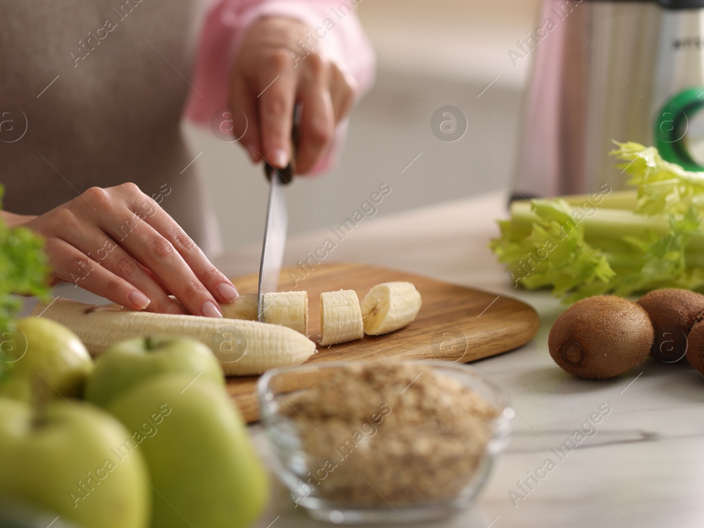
z offset the brown fuzzy kiwi at (601, 337) from the bowl of oats at (382, 436) (centimetres) ... 16.1
camera range to the knife (centimetres) ... 85.3
farther target (the peeled banana at (205, 330), the green apple at (149, 364)) ... peeled banana
line length the knife at (276, 223) to the brown fuzzy kiwi at (601, 337) (centimetres) ... 25.7
the spot at (664, 404)–the green apple at (149, 364) distance (centimetres) ... 30.9
the spot at (664, 404) z-depth (centimetres) ... 69.9
